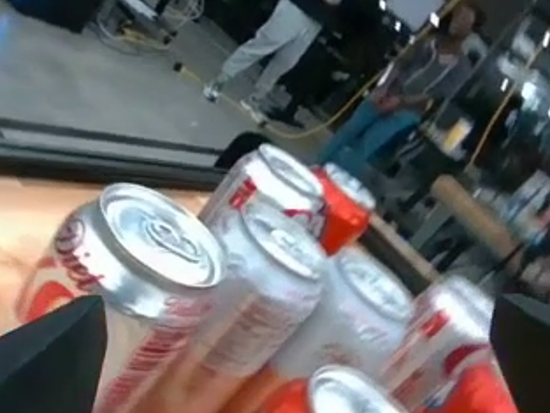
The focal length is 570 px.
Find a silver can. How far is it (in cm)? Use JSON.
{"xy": [271, 178], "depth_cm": 39.1}
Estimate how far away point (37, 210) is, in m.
0.383
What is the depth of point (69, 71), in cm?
278.8
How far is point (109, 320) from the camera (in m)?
0.206
